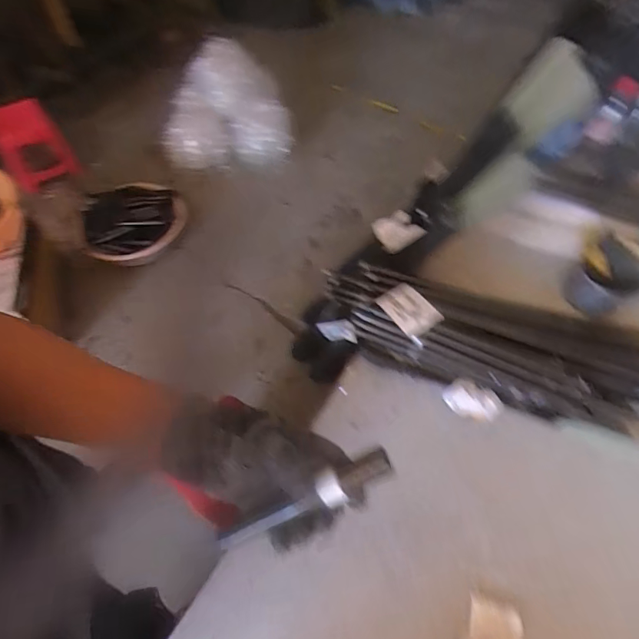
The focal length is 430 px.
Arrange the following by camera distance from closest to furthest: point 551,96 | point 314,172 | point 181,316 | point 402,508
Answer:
1. point 402,508
2. point 551,96
3. point 181,316
4. point 314,172

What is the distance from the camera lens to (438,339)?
0.797 meters

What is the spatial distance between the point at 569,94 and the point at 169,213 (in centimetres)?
131.3

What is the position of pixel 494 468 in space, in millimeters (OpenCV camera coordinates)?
(298, 254, 727)

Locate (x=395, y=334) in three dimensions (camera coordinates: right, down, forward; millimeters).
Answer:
(144, 29, 816)

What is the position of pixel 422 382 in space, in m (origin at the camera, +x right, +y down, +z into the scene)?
(0.195, 0.119, 0.807)

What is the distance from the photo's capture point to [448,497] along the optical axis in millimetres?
711

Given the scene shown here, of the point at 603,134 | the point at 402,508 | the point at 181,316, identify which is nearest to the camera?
the point at 402,508

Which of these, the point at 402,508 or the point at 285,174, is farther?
the point at 285,174

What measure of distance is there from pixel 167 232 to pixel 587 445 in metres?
1.421

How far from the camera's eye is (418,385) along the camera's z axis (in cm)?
80.7

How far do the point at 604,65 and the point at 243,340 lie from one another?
1.302 m

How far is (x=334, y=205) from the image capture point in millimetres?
1906

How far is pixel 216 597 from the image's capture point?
2.098 ft

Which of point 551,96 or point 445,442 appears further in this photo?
point 551,96

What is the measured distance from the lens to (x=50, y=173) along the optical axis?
1805mm

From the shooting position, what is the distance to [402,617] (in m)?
0.649

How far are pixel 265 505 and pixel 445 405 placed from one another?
0.535m

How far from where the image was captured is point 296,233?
1.925 m

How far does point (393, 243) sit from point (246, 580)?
834mm

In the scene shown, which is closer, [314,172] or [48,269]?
[48,269]

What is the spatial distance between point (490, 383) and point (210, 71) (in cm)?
174.9

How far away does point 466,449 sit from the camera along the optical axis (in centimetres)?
74.8
